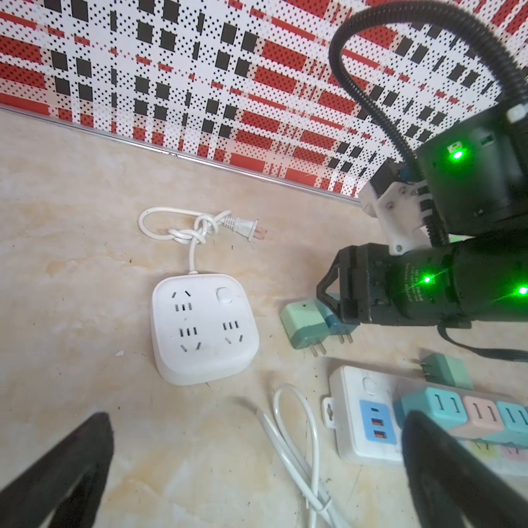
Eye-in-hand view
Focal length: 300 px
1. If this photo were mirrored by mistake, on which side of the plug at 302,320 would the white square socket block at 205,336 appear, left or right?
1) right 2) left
1) right
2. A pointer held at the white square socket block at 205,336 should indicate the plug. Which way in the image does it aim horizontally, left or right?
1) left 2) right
2) right
